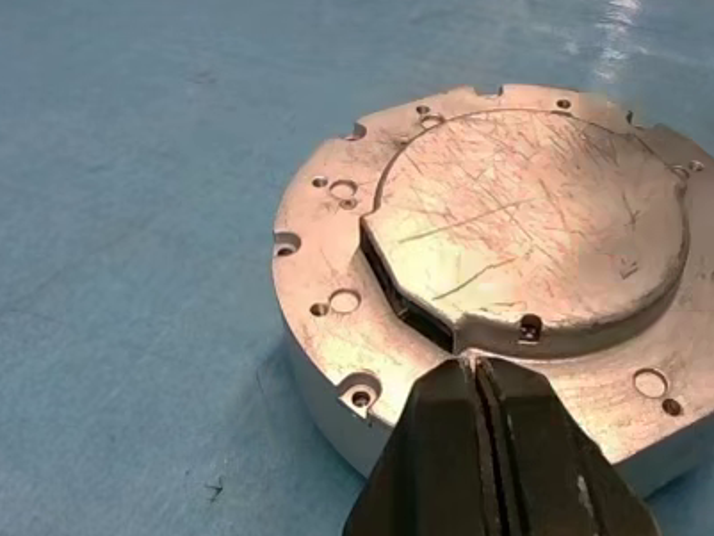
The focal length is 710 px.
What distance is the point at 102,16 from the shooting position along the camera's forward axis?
0.293 meters

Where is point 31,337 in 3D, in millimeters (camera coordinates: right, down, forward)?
(-71, 15, 158)

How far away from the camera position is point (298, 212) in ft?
0.440

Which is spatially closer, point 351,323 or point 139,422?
point 351,323

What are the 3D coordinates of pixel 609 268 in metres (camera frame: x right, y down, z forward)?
(0.043, 0.000, 0.118)

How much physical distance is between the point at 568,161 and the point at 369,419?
68 mm

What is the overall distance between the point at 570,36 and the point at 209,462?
24.6cm

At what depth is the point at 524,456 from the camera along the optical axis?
70mm

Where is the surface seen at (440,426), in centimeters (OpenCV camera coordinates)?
(0.9, 1.7, 7.6)

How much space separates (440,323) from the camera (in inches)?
4.40

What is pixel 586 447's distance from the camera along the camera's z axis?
0.073 metres

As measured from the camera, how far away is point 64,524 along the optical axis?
0.124 metres

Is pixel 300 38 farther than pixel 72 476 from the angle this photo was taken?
Yes

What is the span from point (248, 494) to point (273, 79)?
168 millimetres

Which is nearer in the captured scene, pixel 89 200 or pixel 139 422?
pixel 139 422

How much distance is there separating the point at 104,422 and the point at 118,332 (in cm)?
2.5

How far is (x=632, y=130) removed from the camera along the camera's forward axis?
0.493ft

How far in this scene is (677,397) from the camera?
0.347 ft

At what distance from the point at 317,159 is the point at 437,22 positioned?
7.33 inches

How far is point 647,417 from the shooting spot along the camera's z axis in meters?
0.104

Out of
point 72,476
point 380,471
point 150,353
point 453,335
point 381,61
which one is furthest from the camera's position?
point 381,61

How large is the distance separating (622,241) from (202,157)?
13.5cm

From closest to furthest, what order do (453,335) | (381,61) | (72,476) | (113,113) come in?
(453,335)
(72,476)
(113,113)
(381,61)
